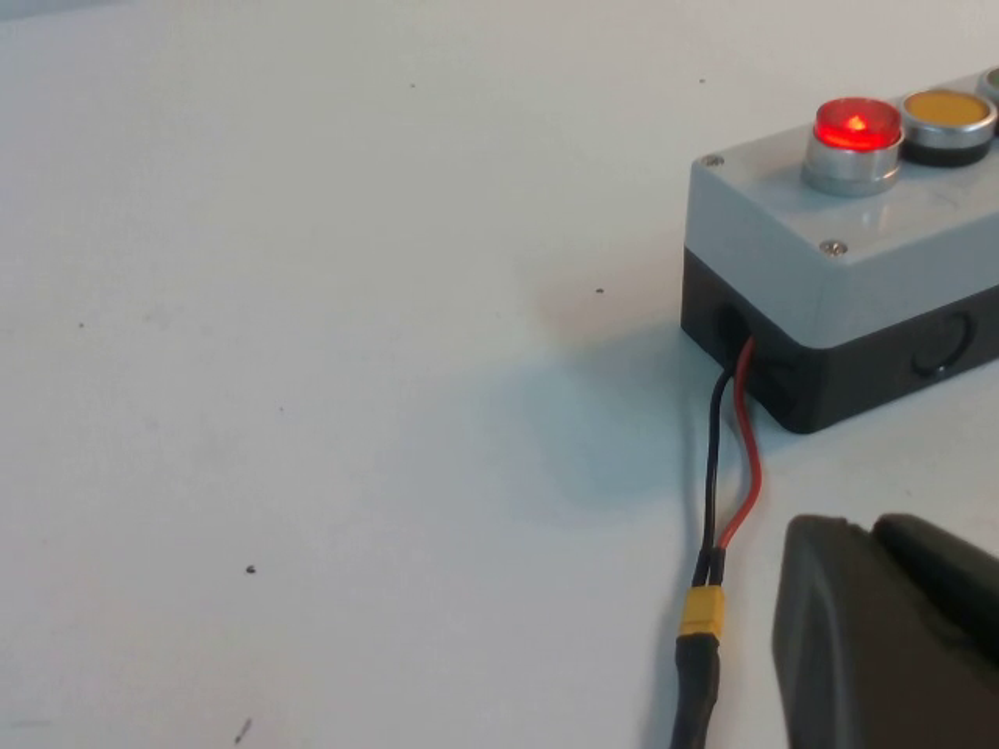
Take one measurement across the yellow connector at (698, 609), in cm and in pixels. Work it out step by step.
Actual size ≈ 1.0 cm
Opposite edges: (683, 608), (723, 613)
Apparent size = sqrt((723 - 683)^2 + (613 - 608)^2) = 40 px
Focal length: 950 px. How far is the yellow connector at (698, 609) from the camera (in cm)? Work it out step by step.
Distance = focal length * actual size / apparent size = 950 * 1.0 / 40 = 23.8 cm
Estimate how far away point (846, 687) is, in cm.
7.9
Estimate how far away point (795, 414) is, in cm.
29.0
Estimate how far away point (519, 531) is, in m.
0.279
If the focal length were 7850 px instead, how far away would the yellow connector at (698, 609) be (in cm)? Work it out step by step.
Distance = focal length * actual size / apparent size = 7850 * 1.0 / 40 = 196.2 cm
